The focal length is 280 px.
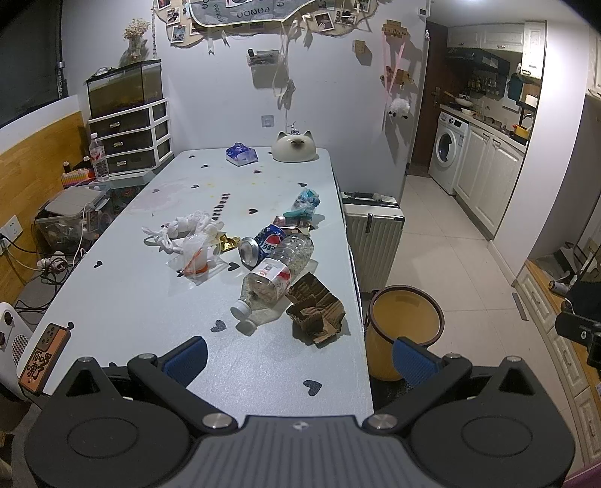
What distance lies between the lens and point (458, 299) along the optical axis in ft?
5.087

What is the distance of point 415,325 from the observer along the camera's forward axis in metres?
0.923

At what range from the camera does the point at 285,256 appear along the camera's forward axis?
20.64 inches

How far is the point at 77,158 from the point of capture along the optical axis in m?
1.006

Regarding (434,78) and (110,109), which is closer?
(110,109)

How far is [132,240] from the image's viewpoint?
659 millimetres

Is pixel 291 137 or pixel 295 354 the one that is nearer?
pixel 295 354

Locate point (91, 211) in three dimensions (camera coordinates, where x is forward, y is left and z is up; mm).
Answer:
(848, 809, 246)

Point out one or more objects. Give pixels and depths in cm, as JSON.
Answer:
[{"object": "red-and-white label", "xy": [274, 278], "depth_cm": 48.3}, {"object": "gold foil wrapper", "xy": [227, 240], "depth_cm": 64.3}]

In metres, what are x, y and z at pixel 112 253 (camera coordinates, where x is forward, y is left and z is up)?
(0.614, 0.489, 0.053)

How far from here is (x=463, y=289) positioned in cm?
161.8

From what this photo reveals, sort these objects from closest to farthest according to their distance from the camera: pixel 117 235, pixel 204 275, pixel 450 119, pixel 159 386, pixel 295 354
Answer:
pixel 159 386
pixel 295 354
pixel 204 275
pixel 117 235
pixel 450 119

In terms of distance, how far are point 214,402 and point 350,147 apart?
119.1cm

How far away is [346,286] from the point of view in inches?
21.79

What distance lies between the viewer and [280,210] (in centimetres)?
76.8

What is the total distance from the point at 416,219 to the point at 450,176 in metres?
0.910

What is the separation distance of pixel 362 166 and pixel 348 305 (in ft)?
3.146

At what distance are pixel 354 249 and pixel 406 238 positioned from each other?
900 mm
